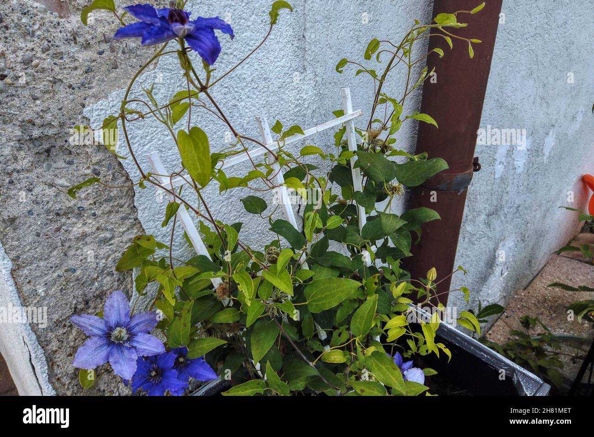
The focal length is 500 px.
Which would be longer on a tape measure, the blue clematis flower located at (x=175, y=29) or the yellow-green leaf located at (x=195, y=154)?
The blue clematis flower.

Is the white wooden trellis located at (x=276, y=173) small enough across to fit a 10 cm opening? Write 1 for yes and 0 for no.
0

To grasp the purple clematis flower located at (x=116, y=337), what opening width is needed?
11.9 cm.

